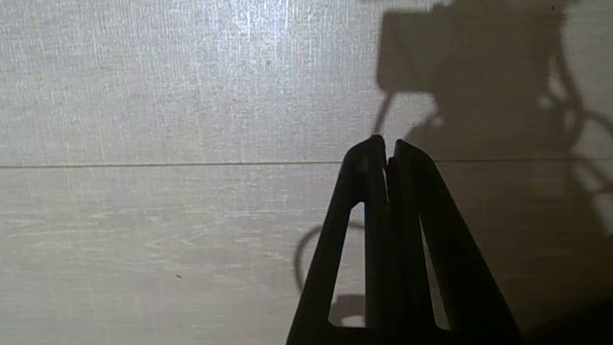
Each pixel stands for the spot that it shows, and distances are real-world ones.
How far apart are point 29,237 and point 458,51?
39.9cm

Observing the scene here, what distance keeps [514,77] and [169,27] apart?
0.269 m

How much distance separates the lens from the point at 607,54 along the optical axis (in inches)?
16.59

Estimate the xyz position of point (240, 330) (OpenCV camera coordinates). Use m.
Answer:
(-0.060, 0.147, 0.526)

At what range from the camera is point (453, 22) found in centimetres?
42.3

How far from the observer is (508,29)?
42.1 cm

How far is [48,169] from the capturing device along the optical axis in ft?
1.595

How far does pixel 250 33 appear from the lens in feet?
1.429

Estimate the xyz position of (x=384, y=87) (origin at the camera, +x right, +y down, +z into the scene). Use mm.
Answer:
(62, -67, 442)

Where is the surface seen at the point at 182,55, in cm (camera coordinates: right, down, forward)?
(-9.5, -9.1, 44.5)

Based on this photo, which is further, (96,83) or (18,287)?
(18,287)

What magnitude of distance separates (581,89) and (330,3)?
0.206m

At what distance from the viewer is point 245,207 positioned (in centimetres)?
48.4

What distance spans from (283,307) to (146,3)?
281 millimetres

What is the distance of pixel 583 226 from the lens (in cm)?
46.9

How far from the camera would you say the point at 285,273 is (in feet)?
1.648

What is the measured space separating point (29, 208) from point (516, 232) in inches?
16.56

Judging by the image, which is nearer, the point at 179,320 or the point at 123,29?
the point at 123,29

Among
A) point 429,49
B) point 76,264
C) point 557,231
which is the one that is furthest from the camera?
point 76,264

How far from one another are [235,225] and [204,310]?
93 mm

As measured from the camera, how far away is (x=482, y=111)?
0.443 meters

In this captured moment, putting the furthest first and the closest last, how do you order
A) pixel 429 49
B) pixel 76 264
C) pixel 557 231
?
pixel 76 264 > pixel 557 231 > pixel 429 49
